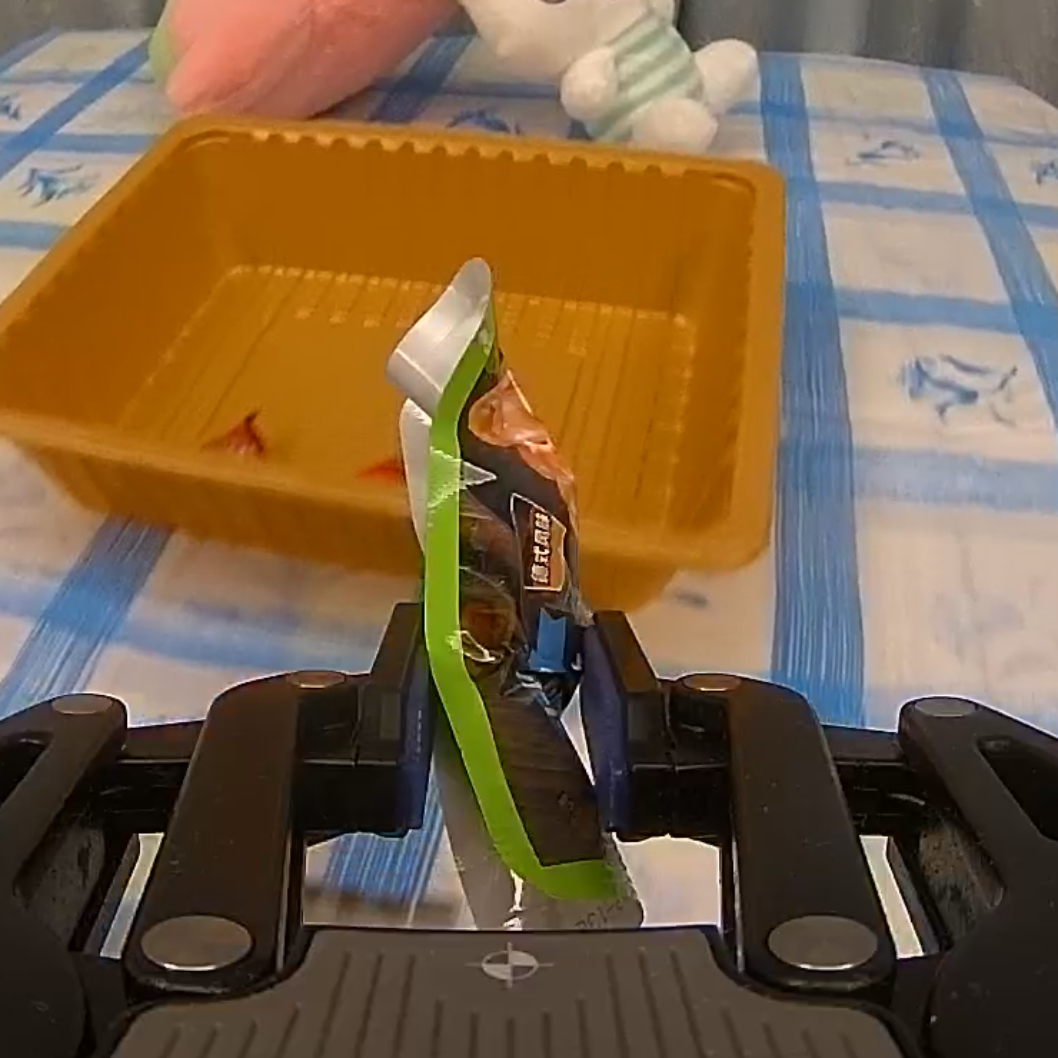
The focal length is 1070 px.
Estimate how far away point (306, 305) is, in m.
0.459
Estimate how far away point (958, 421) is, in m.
0.398
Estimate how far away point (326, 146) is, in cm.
44.9
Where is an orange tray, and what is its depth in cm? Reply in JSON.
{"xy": [260, 263], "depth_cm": 48.1}
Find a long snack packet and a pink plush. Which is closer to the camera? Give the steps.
Long snack packet: pixel (491, 489), depth: about 14.1 cm
Pink plush: pixel (292, 6), depth: about 53.8 cm
Compare the depths: 14.1 < 53.8
Closer to the camera: long snack packet
